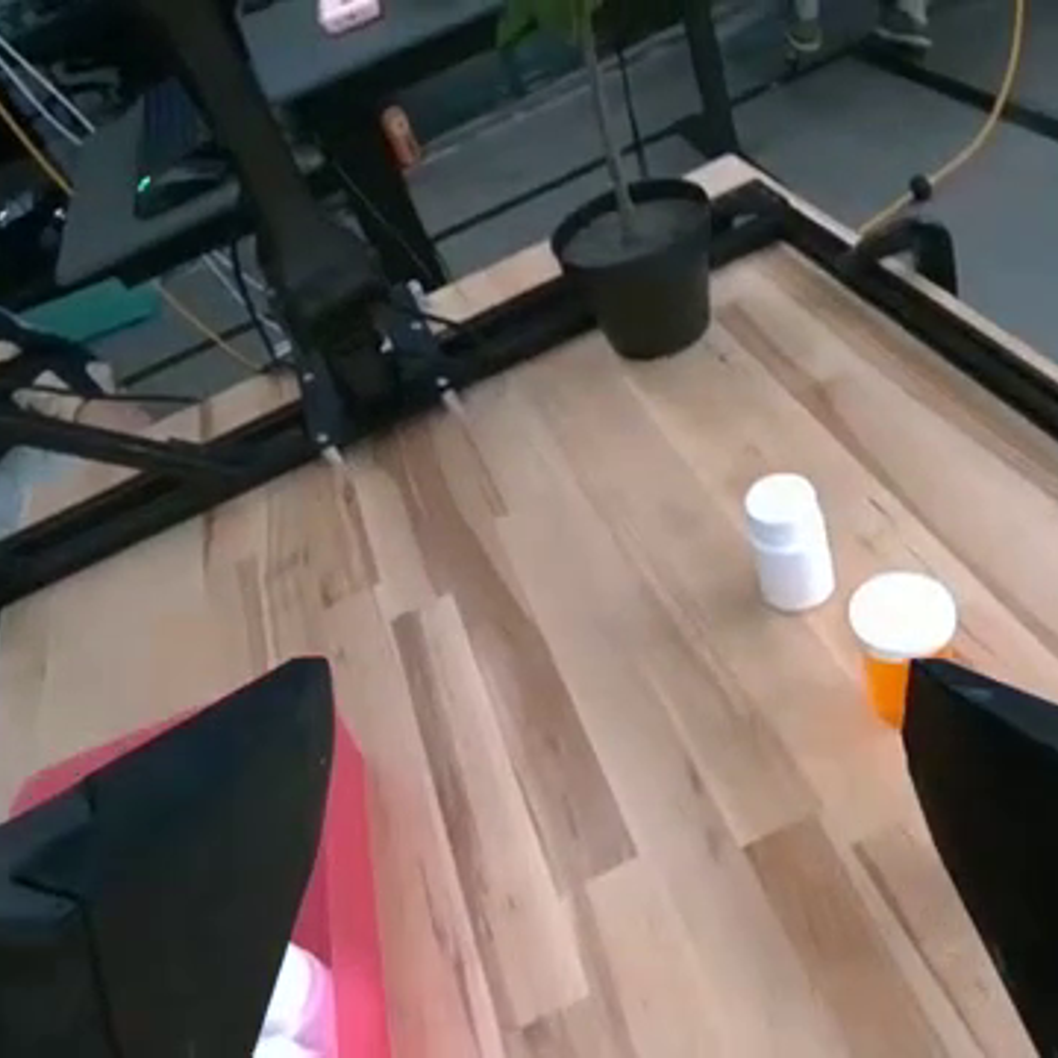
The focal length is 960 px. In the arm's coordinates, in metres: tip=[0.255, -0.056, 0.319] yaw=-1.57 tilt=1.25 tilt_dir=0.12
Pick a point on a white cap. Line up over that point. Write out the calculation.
White cap: at (900, 612)
Spot straight below the gripper: below the image
Offset right in the image ≈ 0.067 m
Offset up in the image ≈ 0.229 m
Image right, in the arm's axes = (cos(yaw), sin(yaw)) = (cos(-1.57), sin(-1.57)) = (0.001, -1.000)
Image up, in the arm's axes = (-sin(yaw), cos(yaw)) = (1.000, 0.001)
Move = offset right × image right + offset up × image up = 0.067 × (0.001, -1.000) + 0.229 × (1.000, 0.001) = (0.229, -0.067) m
New position = tip + move = (0.255, -0.056) + (0.229, -0.067) = (0.484, -0.123) m
Distance to move = √(0.229² + (-0.067)²) = 0.239 m
Lined up to begin with (within 0.02 m)? 0.239 ≥ 0.02, so no
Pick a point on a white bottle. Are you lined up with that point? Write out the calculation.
White bottle: at (792, 548)
Spot straight below the gripper: below the image
Offset right in the image ≈ 0.030 m
Offset up in the image ≈ 0.299 m
Image right, in the arm's axes = (cos(yaw), sin(yaw)) = (cos(-1.57), sin(-1.57)) = (0.001, -1.000)
Image up, in the arm's axes = (-sin(yaw), cos(yaw)) = (1.000, 0.001)
Move = offset right × image right + offset up × image up = 0.030 × (0.001, -1.000) + 0.299 × (1.000, 0.001) = (0.299, -0.030) m
New position = tip + move = (0.255, -0.056) + (0.299, -0.030) = (0.554, -0.086) m
Distance to move = √(0.299² + (-0.030)²) = 0.301 m
Lined up (within 0.02 m)? 0.301 ≥ 0.02, so no
